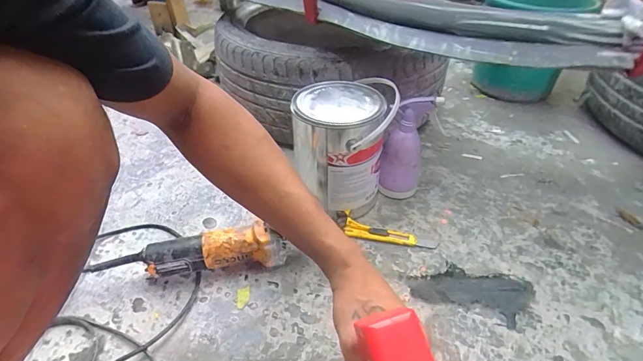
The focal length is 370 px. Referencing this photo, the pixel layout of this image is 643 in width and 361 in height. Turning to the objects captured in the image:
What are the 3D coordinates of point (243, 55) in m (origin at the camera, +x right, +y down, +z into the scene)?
(-0.165, -0.265, 0.787)

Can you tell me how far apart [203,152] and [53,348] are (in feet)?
1.296

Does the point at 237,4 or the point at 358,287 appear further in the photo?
the point at 237,4

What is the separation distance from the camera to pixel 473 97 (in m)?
1.134

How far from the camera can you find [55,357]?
0.510 m

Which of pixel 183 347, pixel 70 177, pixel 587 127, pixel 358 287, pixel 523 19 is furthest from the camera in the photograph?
pixel 587 127

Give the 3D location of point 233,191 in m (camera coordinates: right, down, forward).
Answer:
(-0.092, 0.011, 0.388)

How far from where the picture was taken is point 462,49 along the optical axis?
2.035ft

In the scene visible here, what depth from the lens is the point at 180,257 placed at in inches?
22.56

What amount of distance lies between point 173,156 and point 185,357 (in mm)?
507

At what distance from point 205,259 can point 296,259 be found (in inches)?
5.78

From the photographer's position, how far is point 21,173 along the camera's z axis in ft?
0.660

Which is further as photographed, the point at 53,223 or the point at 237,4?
the point at 237,4

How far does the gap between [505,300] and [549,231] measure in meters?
0.208

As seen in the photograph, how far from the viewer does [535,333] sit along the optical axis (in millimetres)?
526

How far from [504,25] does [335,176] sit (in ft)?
1.199

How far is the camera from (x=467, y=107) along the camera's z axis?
1.085 metres

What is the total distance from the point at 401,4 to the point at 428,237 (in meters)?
0.429

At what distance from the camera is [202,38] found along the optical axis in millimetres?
1357

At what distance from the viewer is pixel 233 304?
0.567m

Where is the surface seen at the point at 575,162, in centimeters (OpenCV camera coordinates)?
(58.8, -4.2, 85.9)

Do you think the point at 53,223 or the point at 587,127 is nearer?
the point at 53,223

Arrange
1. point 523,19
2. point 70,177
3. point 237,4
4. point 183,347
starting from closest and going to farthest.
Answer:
point 70,177 < point 183,347 < point 523,19 < point 237,4
